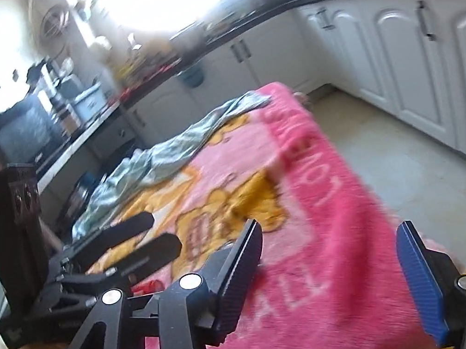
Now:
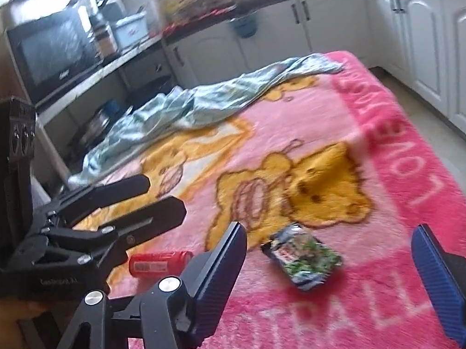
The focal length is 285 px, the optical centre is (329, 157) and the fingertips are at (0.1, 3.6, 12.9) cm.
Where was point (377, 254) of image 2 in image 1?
[289, 252]
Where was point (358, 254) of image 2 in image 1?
[275, 255]
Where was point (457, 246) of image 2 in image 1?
[349, 232]
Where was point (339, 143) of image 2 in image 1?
[261, 169]
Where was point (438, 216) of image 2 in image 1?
[335, 210]
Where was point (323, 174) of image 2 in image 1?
[249, 197]
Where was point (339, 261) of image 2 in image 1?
[261, 263]
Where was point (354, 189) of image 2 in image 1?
[273, 204]
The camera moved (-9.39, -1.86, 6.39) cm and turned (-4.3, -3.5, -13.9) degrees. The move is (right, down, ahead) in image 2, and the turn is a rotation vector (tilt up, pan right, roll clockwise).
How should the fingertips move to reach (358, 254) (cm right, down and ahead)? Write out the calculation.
In image 1: (275, 255)
Lens distortion: too large to triangulate
Depth by eye ≈ 26.0 cm
Right of the camera ≈ 2.8 cm
Down from the camera ≈ 9.4 cm
From the fingertips = (right, down, depth) - fingertips = (2.8, 9.4, 26.0) - (0.1, 3.6, 12.9) = (2.7, 5.8, 13.1) cm
Between the fingers? no
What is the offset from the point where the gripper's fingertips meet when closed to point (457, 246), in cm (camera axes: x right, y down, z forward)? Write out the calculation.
In image 1: (349, 232)
Lens distortion: too large to triangulate
Depth by eye ≈ 22.7 cm
Right of the camera ≈ 11.5 cm
Down from the camera ≈ 8.1 cm
From the fingertips = (right, down, depth) - fingertips = (11.5, 8.1, 22.7) - (0.1, 3.6, 12.9) = (11.4, 4.5, 9.8) cm
Between the fingers? no
